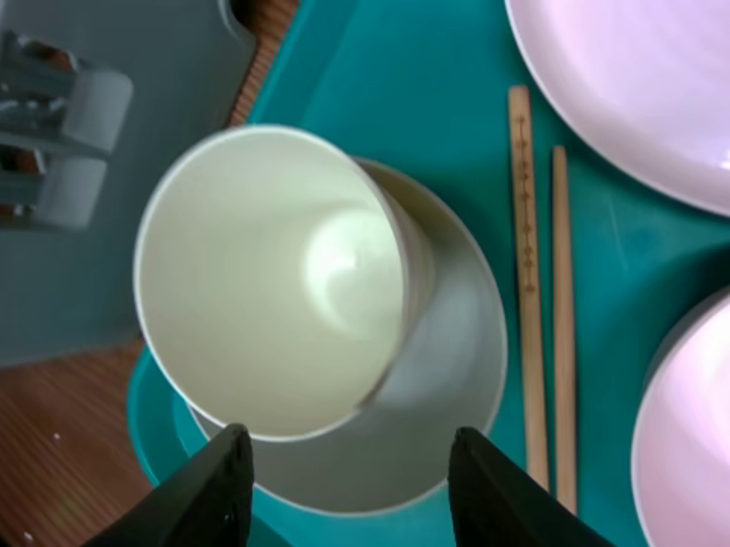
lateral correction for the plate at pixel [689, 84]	right
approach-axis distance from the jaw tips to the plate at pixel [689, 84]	96 mm
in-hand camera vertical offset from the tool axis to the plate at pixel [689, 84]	up 61 mm
